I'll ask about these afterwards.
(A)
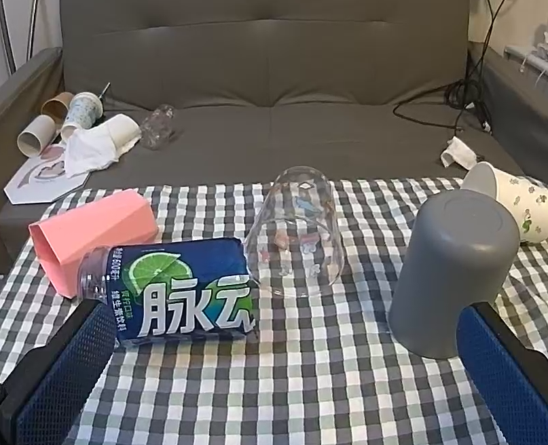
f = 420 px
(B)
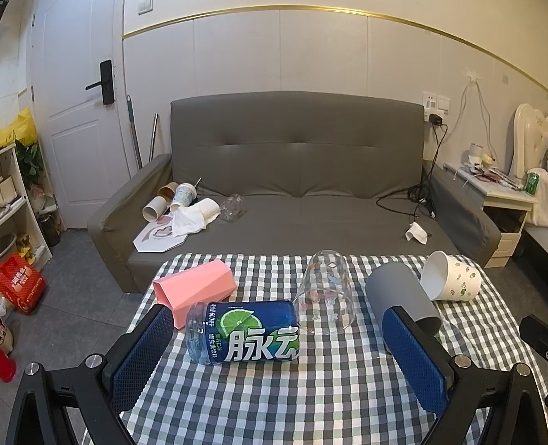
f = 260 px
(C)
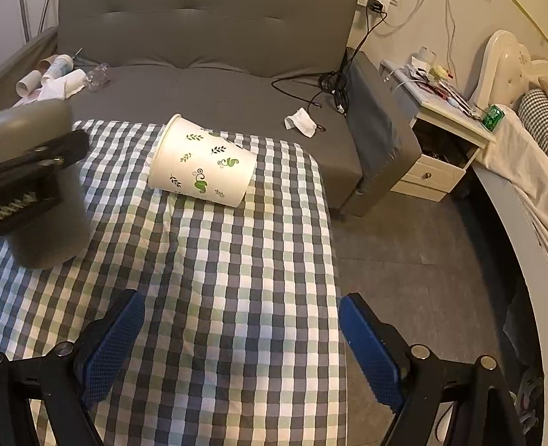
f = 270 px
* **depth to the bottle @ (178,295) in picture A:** 25cm
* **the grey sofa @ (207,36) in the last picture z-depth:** 78cm
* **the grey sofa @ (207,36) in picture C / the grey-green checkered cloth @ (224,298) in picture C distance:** 94cm
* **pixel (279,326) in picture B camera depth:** 23cm
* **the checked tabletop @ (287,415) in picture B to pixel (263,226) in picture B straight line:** 72cm
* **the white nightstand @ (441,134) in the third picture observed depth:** 114cm
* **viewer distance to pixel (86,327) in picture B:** 83cm
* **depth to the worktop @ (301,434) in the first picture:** 23cm
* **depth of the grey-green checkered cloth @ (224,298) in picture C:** 21cm
